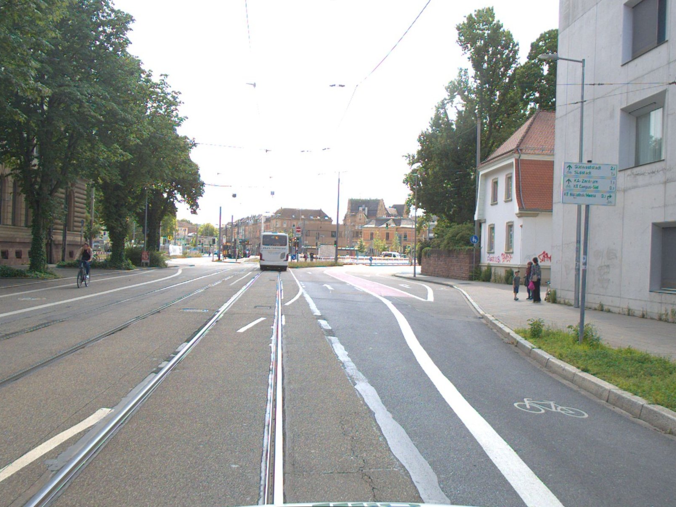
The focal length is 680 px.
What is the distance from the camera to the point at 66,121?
90.1ft

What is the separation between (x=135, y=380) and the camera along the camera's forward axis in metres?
8.09

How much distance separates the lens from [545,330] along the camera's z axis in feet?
49.5

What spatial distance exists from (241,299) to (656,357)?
13.2m

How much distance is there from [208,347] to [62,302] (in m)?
9.50

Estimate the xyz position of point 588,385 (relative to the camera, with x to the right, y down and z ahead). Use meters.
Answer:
(3.47, 1.75, 9.51)

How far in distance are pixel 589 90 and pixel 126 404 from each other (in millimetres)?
22378

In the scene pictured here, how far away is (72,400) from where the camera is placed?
6.91 metres

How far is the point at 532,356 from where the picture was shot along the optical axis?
1251cm

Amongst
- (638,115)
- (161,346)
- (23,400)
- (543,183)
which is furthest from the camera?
(543,183)

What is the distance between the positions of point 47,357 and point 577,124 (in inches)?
846

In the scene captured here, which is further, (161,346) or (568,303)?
(568,303)

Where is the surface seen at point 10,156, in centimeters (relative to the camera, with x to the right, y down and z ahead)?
(-1704, -479, 3532)

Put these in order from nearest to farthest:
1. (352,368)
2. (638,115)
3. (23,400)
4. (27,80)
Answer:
(23,400) → (352,368) → (27,80) → (638,115)

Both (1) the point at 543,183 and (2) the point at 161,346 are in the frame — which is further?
(1) the point at 543,183

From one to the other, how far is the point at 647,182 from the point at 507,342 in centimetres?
915

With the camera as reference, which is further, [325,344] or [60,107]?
[60,107]

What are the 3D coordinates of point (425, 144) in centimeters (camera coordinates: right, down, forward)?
(853, -1014, 6653)

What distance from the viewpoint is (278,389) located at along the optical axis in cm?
802

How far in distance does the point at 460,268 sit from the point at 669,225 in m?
33.6

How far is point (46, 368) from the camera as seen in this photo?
28.8ft

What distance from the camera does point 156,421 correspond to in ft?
20.5

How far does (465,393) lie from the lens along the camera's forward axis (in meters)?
8.16
